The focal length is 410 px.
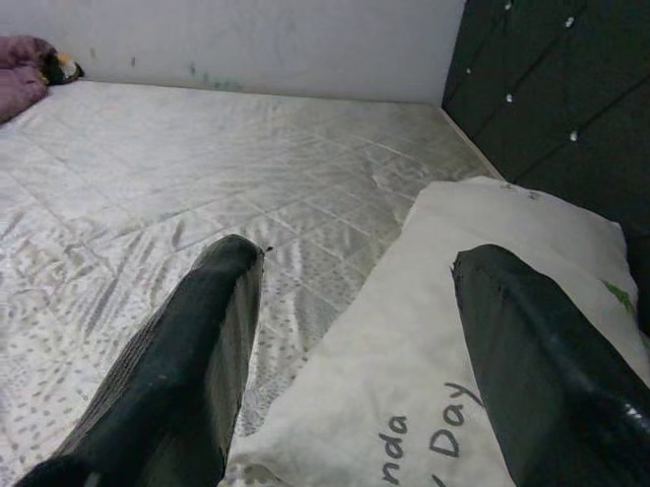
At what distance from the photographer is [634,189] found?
634 millimetres

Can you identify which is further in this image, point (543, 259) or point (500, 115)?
point (500, 115)

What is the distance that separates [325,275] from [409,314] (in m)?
0.24

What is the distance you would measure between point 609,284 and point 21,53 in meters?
1.42

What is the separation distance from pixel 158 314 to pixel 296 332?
1.579 ft

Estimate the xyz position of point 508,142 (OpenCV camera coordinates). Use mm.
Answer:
(422, -226, 950)

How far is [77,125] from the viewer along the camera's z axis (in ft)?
3.23

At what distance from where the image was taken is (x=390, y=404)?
335 mm

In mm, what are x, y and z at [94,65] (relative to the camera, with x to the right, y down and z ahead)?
(-688, -526, 1234)

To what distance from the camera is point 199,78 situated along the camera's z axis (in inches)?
50.02

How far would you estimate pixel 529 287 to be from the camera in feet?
0.25

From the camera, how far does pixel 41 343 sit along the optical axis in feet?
1.61

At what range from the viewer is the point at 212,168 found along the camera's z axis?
2.862 feet

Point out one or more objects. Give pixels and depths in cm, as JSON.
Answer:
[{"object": "pillow", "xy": [428, 405], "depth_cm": 33.0}]

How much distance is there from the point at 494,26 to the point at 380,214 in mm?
611

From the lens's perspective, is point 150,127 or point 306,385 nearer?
point 306,385

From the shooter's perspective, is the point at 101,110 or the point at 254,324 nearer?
the point at 254,324

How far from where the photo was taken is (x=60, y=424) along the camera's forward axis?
0.42 m
